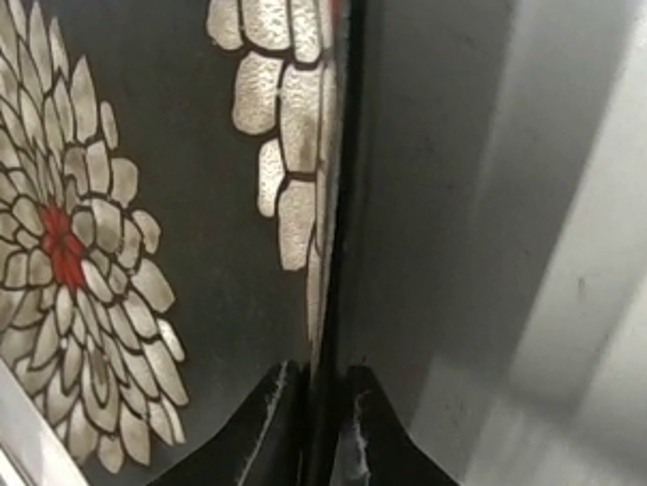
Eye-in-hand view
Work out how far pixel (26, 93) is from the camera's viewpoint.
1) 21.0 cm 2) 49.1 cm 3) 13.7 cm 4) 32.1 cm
1) 21.0 cm
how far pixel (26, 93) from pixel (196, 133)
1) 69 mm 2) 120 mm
1) 69 mm
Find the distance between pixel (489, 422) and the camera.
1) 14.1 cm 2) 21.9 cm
1) 14.1 cm
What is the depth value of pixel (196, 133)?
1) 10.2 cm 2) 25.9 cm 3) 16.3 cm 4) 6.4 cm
3) 16.3 cm
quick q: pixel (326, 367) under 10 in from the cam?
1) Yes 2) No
1) Yes
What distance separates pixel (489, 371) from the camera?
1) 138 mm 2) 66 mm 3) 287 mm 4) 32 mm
1) 138 mm
